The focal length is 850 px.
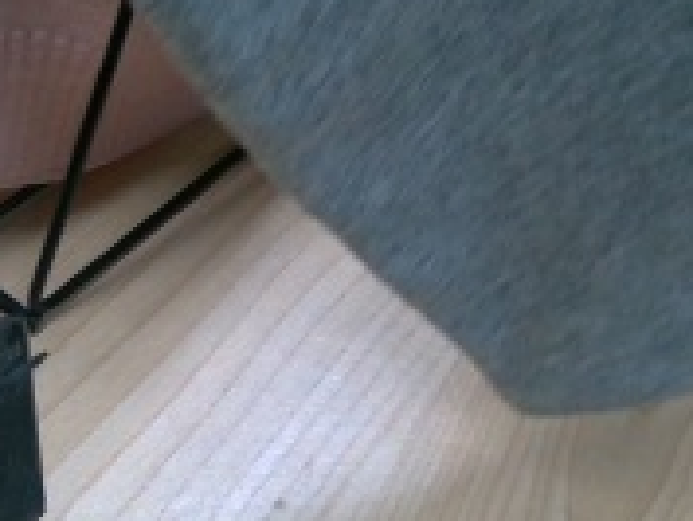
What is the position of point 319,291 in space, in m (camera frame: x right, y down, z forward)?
(-0.008, 0.009, 0.233)

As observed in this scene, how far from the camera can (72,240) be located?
0.226 m

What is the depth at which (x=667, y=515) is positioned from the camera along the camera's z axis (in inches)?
8.14

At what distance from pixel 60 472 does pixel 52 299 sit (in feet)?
0.151

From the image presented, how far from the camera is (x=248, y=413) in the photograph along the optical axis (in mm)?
203

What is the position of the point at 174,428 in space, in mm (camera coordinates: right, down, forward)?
(-41, 40, 196)

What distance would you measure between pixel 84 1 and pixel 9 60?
21mm

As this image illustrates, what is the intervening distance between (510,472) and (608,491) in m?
0.025

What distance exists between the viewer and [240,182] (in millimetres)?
254

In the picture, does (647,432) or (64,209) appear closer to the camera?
(64,209)

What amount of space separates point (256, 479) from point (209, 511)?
13 millimetres

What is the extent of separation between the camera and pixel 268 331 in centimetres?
22.0

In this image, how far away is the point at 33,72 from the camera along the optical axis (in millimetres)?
191

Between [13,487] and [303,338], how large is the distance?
0.443ft

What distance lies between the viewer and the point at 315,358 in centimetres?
21.7

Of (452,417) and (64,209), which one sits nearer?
(64,209)

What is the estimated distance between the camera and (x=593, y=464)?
8.38 inches

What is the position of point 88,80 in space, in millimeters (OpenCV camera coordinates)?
(-62, -43, 201)

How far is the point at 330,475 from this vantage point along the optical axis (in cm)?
19.6

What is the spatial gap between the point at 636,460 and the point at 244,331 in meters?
0.104
